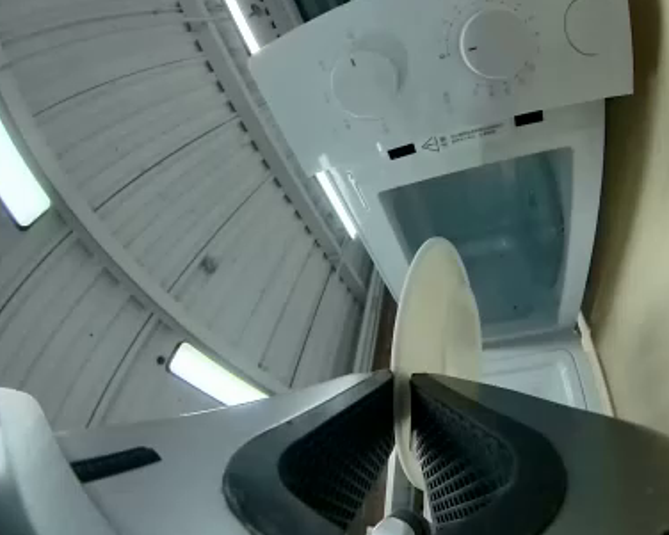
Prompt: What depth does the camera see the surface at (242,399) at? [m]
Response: About 1.903 meters

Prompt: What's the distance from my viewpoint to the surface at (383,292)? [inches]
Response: About 144.7 inches

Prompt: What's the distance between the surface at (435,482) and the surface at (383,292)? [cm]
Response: About 365.0 centimeters

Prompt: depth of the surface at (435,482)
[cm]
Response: About 9.0 centimeters

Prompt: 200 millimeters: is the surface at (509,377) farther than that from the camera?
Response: Yes

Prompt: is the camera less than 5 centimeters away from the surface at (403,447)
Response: No

